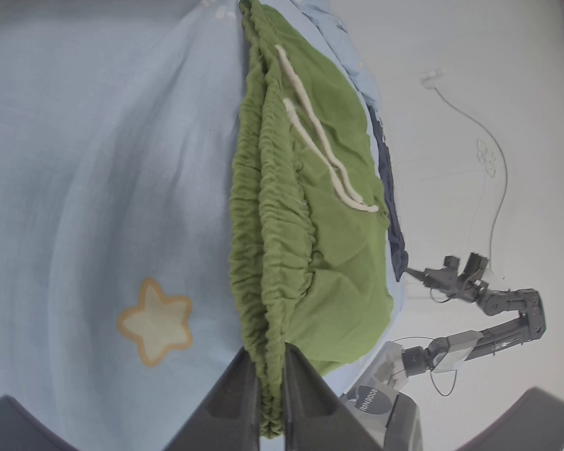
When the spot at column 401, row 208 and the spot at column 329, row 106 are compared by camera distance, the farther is the spot at column 401, row 208.
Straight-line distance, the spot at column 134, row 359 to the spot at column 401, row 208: 115 centimetres.
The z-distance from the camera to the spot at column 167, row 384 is 6 centimetres.
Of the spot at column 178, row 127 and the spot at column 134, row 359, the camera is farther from the spot at column 178, row 127.
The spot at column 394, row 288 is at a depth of 58 centimetres.
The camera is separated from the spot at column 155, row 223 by 7 centimetres.
